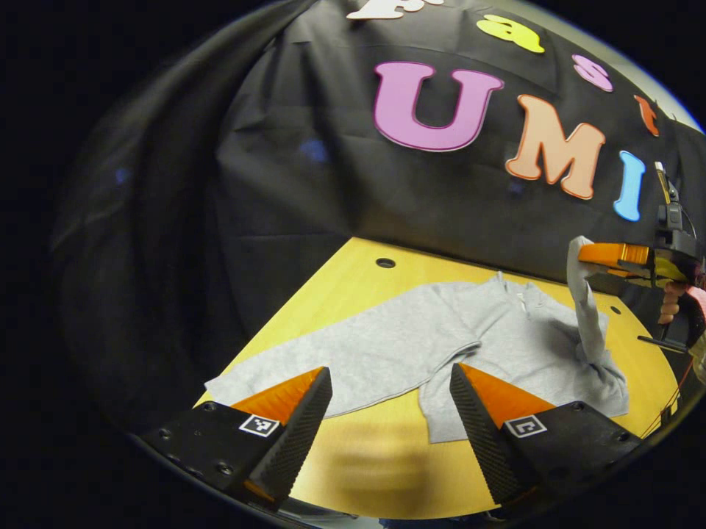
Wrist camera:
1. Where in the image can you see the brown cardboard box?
no brown cardboard box in this image
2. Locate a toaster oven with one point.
no toaster oven in view
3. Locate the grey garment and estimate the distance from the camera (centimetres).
x=395, y=341, 34 cm
